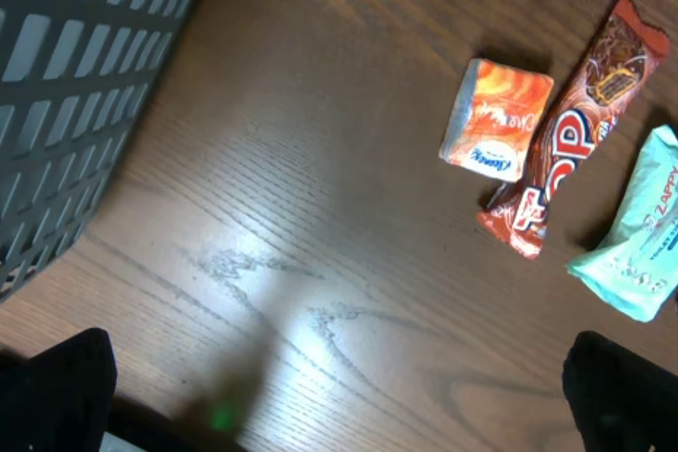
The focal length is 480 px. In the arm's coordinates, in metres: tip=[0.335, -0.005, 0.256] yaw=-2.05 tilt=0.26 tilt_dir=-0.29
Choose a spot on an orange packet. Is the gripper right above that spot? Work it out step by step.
Orange packet: pixel (502, 95)
Spot straight below the gripper: (352, 162)
Gap right in the picture ≈ 0.098 m
Gap up in the picture ≈ 0.052 m
Picture right, in the arm's axes = (cos(yaw), sin(yaw)) = (cos(-2.05), sin(-2.05)) = (-0.461, -0.887)
Picture up, in the arm's axes = (-sin(yaw), cos(yaw)) = (0.887, -0.461)
Move = gap right × picture right + gap up × picture up = 0.098 × (-0.461, -0.887) + 0.052 × (0.887, -0.461) = (0.001, -0.111) m
Goal = tip + move = (0.335, -0.005) + (0.001, -0.111) = (0.336, -0.116) m
Length of the move = √(0.001² + (-0.111)²) = 0.111 m
Lined up (within 0.02 m)? 0.111 ≥ 0.02, so no
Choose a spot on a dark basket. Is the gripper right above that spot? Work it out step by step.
Dark basket: pixel (26, 16)
Spot straight below the gripper: (352, 162)
Gap right in the picture ≈ -0.113 m
Gap up in the picture ≈ 0.078 m
Picture right, in the arm's axes = (cos(yaw), sin(yaw)) = (cos(-2.05), sin(-2.05)) = (-0.461, -0.887)
Picture up, in the arm's axes = (-sin(yaw), cos(yaw)) = (0.887, -0.461)
Move = gap right × picture right + gap up × picture up = -0.113 × (-0.461, -0.887) + 0.078 × (0.887, -0.461) = (0.121, 0.064) m
Goal = tip + move = (0.335, -0.005) + (0.121, 0.064) = (0.456, 0.059) m
Length of the move = √(0.121² + 0.064²) = 0.137 m
Lined up (within 0.02 m)? 0.137 ≥ 0.02, so no
